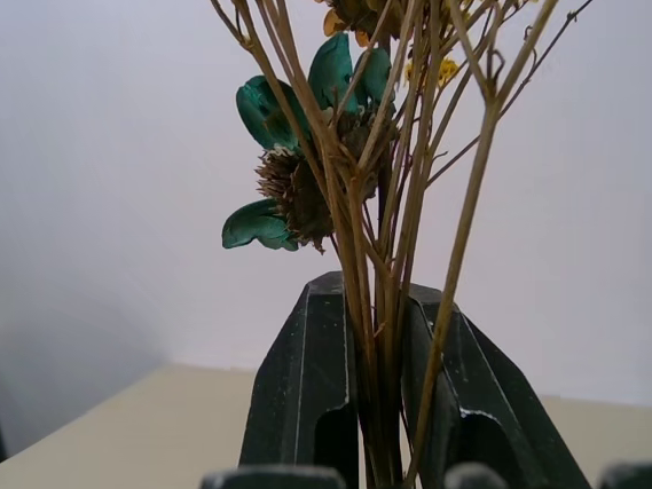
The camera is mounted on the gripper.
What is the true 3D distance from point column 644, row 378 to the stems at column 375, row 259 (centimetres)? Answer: Roughly 55.4 centimetres in a straight line.
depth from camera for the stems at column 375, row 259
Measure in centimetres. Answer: Its depth is about 7.7 centimetres.
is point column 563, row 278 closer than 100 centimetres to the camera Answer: yes
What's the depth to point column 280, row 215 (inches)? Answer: Roughly 4.1 inches from the viewpoint.
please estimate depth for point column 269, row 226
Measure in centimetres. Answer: Roughly 10.6 centimetres.
